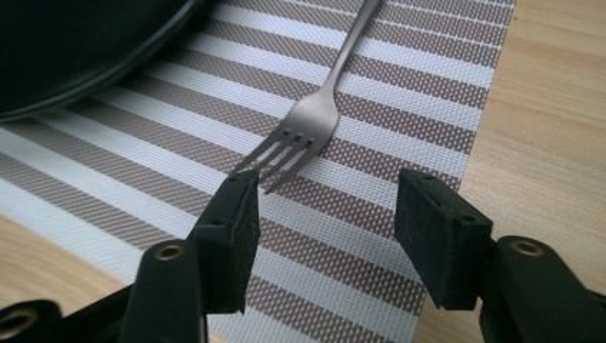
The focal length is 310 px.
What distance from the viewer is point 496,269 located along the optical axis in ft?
0.208

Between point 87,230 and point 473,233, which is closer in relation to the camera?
point 473,233

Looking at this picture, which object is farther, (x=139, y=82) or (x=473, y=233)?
(x=139, y=82)

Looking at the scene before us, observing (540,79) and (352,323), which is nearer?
(352,323)

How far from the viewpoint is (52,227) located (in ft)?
0.475

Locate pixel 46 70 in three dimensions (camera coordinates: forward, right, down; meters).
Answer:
(0.165, -0.137, -0.054)

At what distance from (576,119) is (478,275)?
0.348 feet

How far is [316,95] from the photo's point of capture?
147mm

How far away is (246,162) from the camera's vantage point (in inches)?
5.61

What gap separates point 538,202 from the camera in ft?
0.395

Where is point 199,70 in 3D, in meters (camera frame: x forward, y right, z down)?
(0.163, -0.054, -0.053)

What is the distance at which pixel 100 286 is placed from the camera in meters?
0.132

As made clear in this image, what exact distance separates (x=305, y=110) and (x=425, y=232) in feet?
0.276

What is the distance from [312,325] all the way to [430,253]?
0.061 metres

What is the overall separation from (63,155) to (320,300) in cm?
14.7

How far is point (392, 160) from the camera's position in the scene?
133mm

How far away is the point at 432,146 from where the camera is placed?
13.3cm

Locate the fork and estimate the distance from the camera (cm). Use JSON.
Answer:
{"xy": [308, 129], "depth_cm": 14.2}
